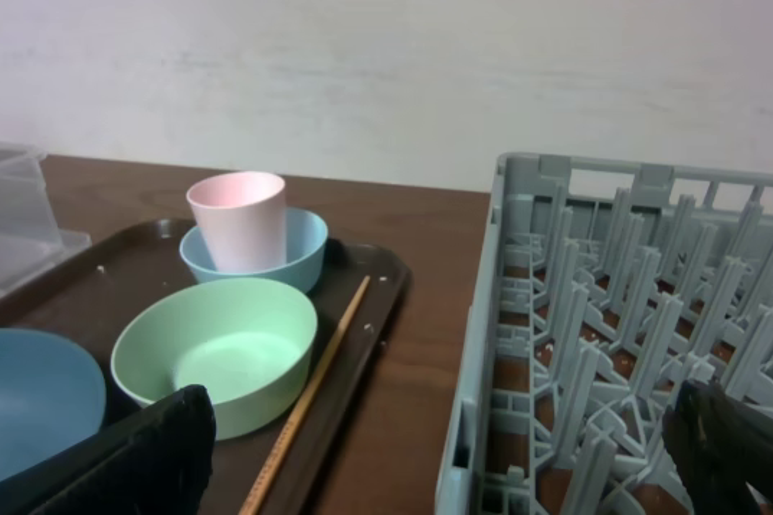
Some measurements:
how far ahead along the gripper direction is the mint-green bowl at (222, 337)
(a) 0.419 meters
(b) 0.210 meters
(b) 0.210 meters
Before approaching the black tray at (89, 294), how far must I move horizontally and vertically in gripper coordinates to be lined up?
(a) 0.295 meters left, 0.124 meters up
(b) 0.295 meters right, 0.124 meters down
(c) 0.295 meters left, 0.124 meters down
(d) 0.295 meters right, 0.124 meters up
(c) 0.295 meters left, 0.124 meters down
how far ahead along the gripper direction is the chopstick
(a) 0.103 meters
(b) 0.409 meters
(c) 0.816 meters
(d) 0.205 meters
(a) 0.103 meters
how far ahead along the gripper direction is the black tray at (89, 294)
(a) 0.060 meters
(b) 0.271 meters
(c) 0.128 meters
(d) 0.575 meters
(b) 0.271 meters
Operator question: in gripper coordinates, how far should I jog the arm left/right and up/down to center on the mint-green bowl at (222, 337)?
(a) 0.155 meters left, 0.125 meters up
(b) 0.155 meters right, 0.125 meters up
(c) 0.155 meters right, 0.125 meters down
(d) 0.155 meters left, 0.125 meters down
(d) 0.155 meters left, 0.125 meters down
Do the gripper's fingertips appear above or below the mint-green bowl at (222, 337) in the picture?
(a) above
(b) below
(b) below
